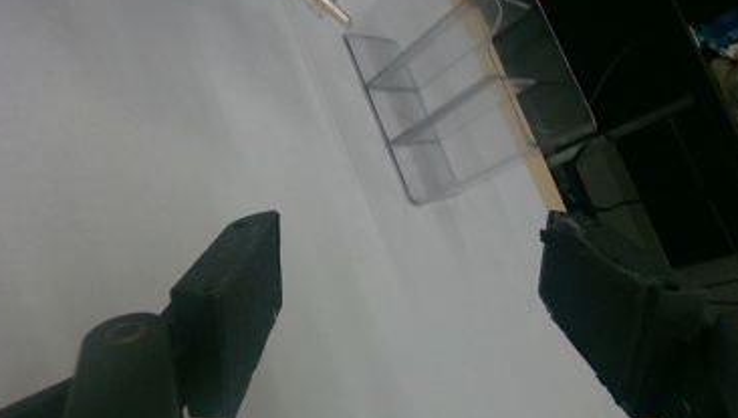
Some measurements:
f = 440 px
Input: camera to pixel (416, 374) distance pls
[cm]
Output: 23.0
Input: Depth of the organizer seen at (468, 95) from the viewer, in cm?
Output: 23.3
Input: Which is closer to the camera if you compare pixel (704, 49) and pixel (3, 346)?
Output: pixel (3, 346)
Input: how far pixel (271, 112) from the organizer seen at (468, 95)
[cm]
Output: 10.5
